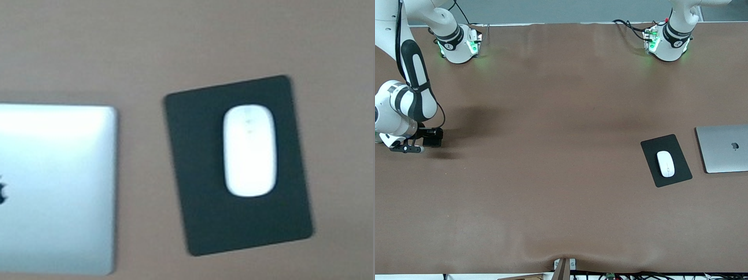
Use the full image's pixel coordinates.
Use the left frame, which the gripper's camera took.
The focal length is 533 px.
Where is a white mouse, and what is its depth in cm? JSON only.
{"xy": [251, 150], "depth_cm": 65.7}
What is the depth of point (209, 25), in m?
0.67
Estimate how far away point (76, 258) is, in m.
0.67
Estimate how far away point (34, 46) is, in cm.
66.7
